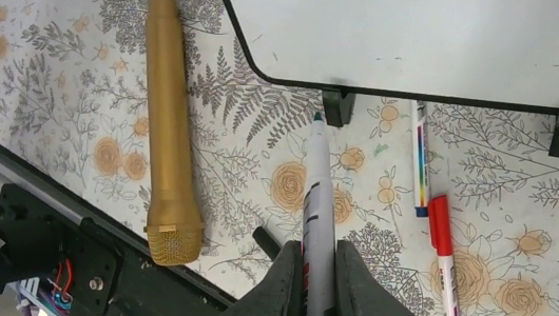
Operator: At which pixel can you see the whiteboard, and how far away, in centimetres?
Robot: x=504, y=10, 23.4 cm
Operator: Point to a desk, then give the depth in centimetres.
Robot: x=557, y=283, 27.4 cm
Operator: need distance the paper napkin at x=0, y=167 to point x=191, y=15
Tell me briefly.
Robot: This photo doesn't show any paper napkin.
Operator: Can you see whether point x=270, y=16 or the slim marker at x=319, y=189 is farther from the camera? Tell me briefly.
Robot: The farther one is point x=270, y=16.
